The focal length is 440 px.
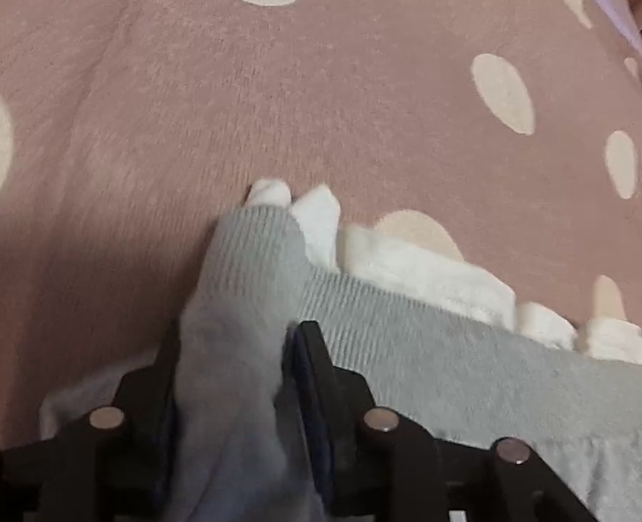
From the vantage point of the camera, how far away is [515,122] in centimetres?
27.8

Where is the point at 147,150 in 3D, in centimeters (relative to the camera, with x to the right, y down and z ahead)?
(-5.7, -3.6, 13.5)

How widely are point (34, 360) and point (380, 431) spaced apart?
8.9 centimetres

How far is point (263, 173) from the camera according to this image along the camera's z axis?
0.156m

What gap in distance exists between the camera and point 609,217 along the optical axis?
1.064 ft

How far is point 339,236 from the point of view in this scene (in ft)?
0.540

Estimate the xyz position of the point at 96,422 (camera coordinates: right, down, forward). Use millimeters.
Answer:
(-41, 31, 71)

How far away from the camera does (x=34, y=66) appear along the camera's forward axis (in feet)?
0.396

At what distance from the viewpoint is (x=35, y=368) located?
0.320 feet

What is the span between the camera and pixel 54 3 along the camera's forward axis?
0.131 metres

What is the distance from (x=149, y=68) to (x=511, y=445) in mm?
163

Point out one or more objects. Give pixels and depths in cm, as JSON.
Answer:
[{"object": "pink polka-dot blanket", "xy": [101, 78], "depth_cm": 13.3}]

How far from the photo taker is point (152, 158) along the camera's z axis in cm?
13.5

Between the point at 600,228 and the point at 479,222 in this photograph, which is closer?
the point at 479,222

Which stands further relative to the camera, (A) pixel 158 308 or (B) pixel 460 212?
(B) pixel 460 212

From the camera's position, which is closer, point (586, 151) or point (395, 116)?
point (395, 116)

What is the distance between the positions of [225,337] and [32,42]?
12.8 centimetres

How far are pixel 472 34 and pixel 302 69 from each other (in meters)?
0.170
